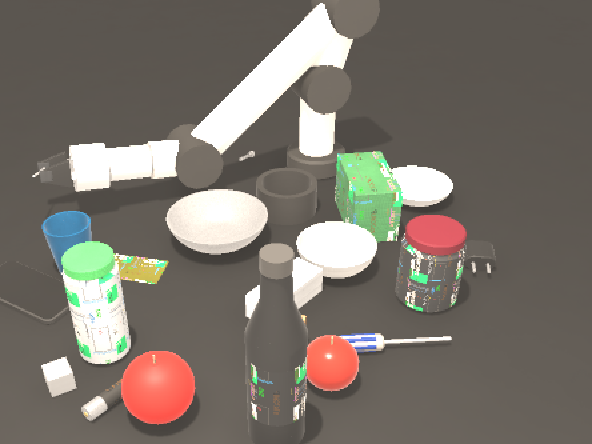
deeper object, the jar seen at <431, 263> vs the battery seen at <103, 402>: The jar
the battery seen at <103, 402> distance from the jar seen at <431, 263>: 0.41 m
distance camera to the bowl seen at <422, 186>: 1.15 m
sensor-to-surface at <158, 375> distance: 0.69 m
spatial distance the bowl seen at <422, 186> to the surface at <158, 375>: 0.61 m
